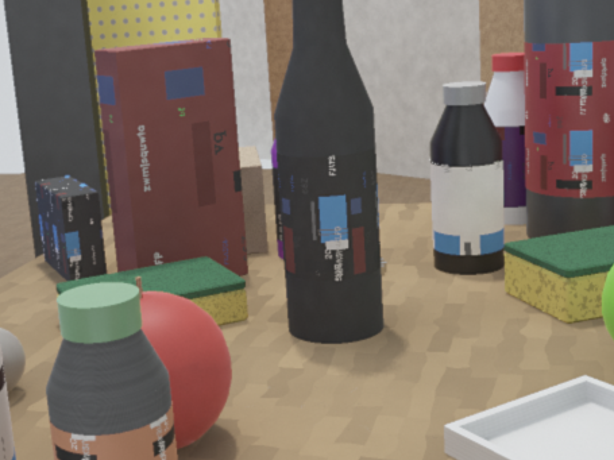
[INFO] front-most of the box at [173, 153], the bottle at [111, 416]: The bottle
[INFO] dist the box at [173, 153] to the bottle at [111, 416]: 37.8cm
[INFO] the surface at [580, 428] to the surface at [605, 370] straight line: 8.1cm
[INFO] straight-line distance the surface at [601, 61] to the surface at [6, 288]: 47.7cm
[INFO] measured depth of the surface at [580, 428]: 47.4cm
[INFO] estimated depth of the surface at [201, 382]: 44.6cm
